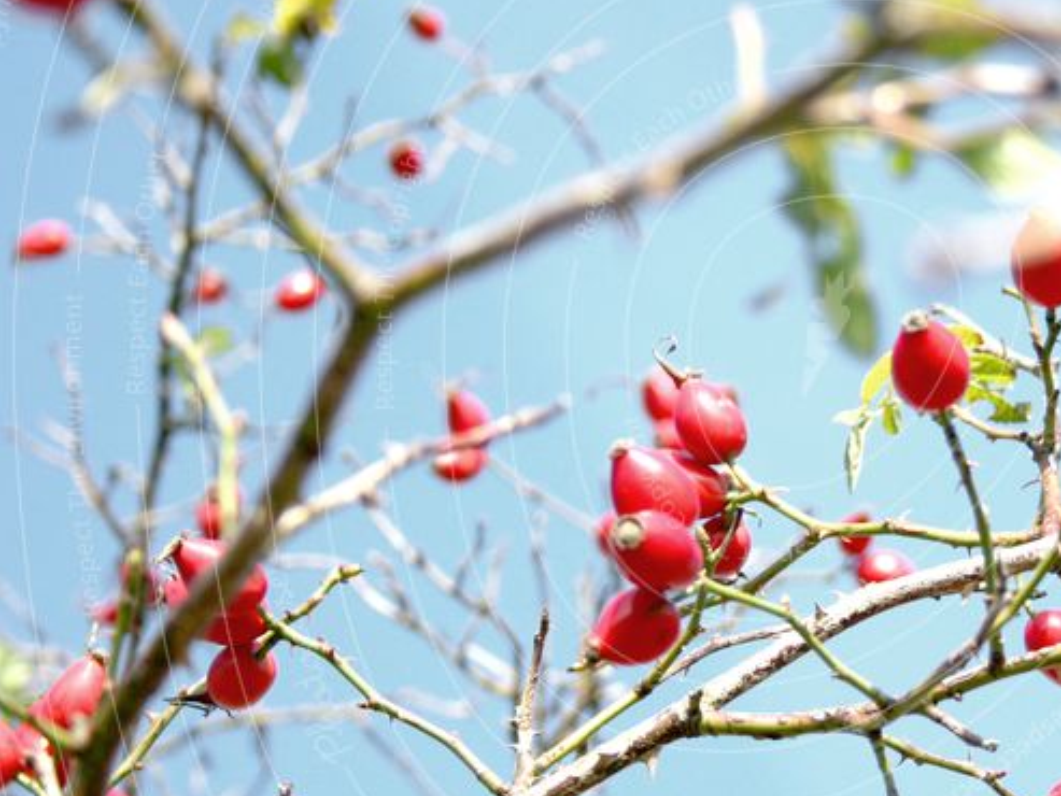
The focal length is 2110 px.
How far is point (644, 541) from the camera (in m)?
0.32
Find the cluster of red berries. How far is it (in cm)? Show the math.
Location: (670, 513)
Edges: (631, 663), (702, 377)
Size in pixels = √((702 - 631)² + (663 - 377)²) = 295 px
Physical size ≈ 4.7 cm
Depth = focal length · physical size / size in pixels = 2110 · 4.7 / 295 = 33.6 cm
